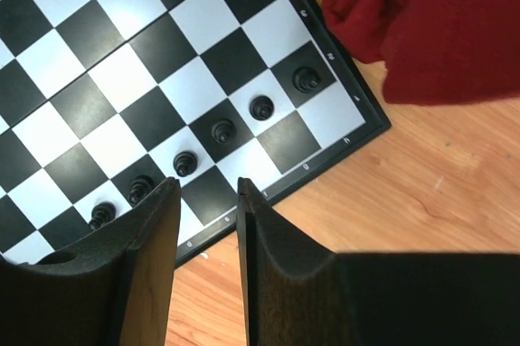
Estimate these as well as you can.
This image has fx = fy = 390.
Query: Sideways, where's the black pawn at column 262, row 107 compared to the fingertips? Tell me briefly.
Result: About 3.0 centimeters to the right, I think.
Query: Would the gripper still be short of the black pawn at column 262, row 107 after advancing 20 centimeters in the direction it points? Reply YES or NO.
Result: NO
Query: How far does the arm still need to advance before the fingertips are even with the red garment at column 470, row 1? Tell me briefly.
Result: About 2.7 centimeters along the axis.
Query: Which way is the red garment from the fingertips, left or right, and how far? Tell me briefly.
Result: 8.2 centimeters to the right, roughly.
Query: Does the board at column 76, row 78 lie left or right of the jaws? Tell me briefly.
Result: Left, that's it.
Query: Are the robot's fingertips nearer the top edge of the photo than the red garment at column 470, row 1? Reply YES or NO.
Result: NO.
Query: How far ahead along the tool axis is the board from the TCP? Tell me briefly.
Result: 10.4 centimeters forward.
